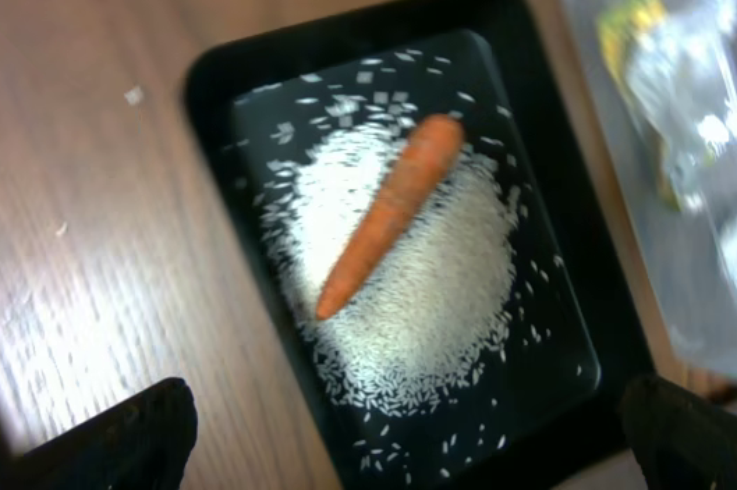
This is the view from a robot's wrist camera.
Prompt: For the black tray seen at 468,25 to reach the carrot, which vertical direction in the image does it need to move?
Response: Down.

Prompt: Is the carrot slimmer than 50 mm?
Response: Yes.

